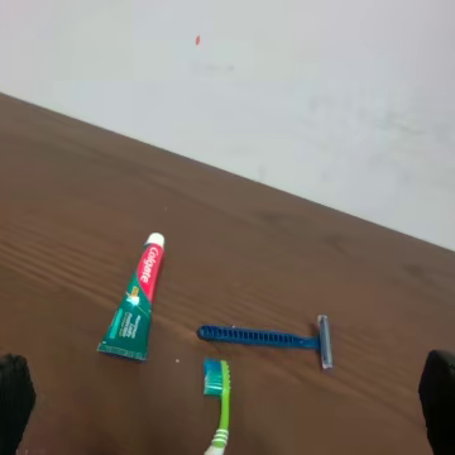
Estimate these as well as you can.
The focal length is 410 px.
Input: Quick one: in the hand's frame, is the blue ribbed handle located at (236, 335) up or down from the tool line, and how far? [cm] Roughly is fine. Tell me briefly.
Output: Shift 15 centimeters down.
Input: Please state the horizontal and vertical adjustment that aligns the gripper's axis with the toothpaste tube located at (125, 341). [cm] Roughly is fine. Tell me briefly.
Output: Move 7 centimeters left and 13 centimeters down.
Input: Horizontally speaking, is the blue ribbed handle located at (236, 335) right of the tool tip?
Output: Yes.
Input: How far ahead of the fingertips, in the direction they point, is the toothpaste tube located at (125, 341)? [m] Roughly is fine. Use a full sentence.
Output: Only counting the approach direction, the toothpaste tube located at (125, 341) is forward of the fingertip plane by 0.16 meters.
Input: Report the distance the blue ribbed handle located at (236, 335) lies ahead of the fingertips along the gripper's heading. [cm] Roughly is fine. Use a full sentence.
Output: Along the tool axis, the blue ribbed handle located at (236, 335) sits beyond the tool tip by 19 centimeters.
